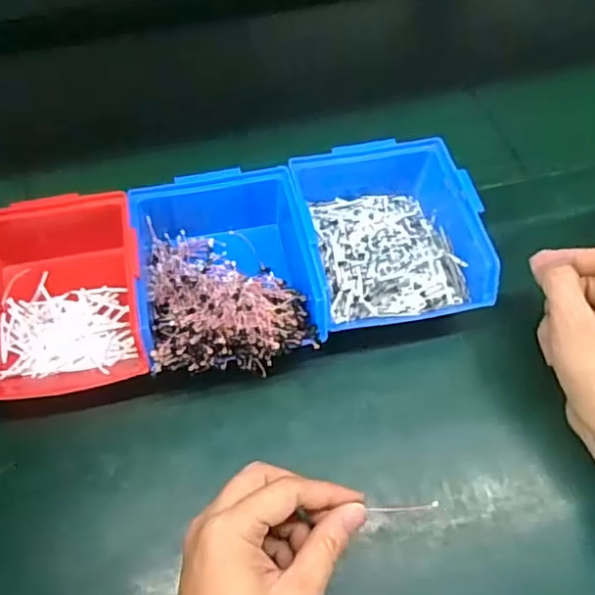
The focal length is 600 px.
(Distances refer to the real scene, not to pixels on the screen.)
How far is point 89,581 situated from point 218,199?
0.278 metres

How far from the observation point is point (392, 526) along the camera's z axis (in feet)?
1.291

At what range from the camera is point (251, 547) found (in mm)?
303

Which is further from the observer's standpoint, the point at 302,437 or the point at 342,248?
the point at 342,248

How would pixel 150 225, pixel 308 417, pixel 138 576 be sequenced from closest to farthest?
1. pixel 138 576
2. pixel 308 417
3. pixel 150 225

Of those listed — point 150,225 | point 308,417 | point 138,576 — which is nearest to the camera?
point 138,576

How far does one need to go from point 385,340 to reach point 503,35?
58.9 cm

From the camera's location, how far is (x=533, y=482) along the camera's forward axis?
0.411 meters

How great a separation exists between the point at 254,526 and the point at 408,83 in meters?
0.783

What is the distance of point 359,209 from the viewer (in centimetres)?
49.2

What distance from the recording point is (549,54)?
82.2 centimetres

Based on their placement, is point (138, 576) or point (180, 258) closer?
point (138, 576)

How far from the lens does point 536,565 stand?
14.97 inches

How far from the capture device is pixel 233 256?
46.9 cm

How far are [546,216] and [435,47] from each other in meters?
0.495

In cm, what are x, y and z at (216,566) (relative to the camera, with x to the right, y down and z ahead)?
(-4.2, 13.3, 29.5)

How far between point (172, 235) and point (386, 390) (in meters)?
0.200

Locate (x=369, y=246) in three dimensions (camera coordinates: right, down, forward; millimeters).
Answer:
(52, -39, 466)

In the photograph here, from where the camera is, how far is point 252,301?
41.7 centimetres

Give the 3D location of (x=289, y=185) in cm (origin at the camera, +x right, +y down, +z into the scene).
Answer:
(-0.9, -8.2, 43.9)

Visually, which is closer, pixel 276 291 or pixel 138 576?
pixel 138 576

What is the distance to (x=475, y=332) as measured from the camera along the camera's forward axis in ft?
1.509

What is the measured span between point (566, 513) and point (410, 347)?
143 millimetres
